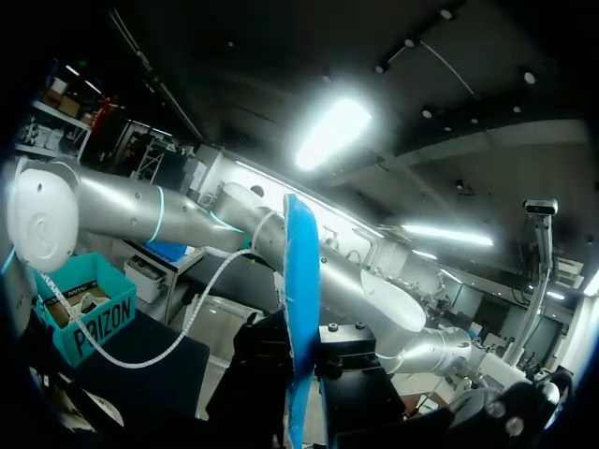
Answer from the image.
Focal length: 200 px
Along the optical axis, the spot at (322, 199) lies beyond the spot at (259, 109) by 2.13 metres.
Measured from the camera, the spot at (243, 263) is 2.00 metres away.
The camera depth at the spot at (343, 188) is 4.75 metres.
From where the picture was taken, the spot at (314, 190) is about 4.81 metres away.
The z-distance from the camera to the spot at (260, 106) is 2.62 metres.
The estimated depth of the spot at (179, 301) from the camera is 1.15 metres.
The spot at (322, 199) and the spot at (314, 190) are 0.31 metres apart.
